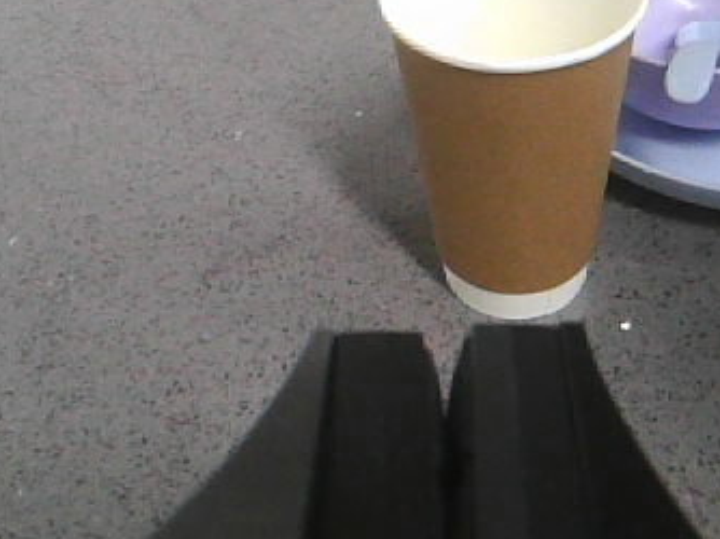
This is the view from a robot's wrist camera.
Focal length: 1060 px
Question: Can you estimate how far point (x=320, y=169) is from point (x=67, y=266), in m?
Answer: Somewhere around 0.113 m.

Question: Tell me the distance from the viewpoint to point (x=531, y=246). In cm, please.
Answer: Somewhere near 37.7 cm.

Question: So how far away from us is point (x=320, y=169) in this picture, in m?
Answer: The depth is 0.479 m.

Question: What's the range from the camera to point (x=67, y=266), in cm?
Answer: Around 45.4 cm.

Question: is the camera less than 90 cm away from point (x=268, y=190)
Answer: Yes.

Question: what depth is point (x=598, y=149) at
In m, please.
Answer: Roughly 0.348 m from the viewpoint.

